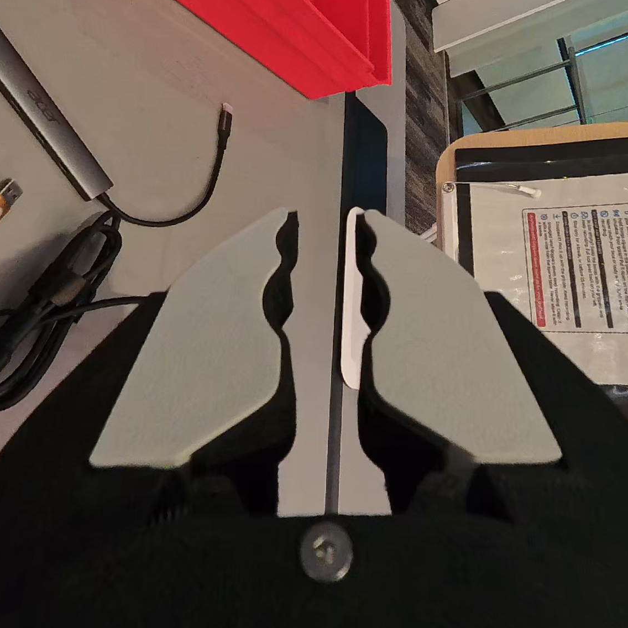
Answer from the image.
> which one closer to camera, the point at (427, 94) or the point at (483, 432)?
the point at (483, 432)
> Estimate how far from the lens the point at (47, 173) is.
0.276 meters
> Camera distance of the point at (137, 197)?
0.325 meters
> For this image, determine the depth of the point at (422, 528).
0.057 meters
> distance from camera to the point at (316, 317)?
0.490 meters
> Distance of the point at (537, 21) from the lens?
2.876 meters
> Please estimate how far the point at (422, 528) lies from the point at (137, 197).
0.324 meters
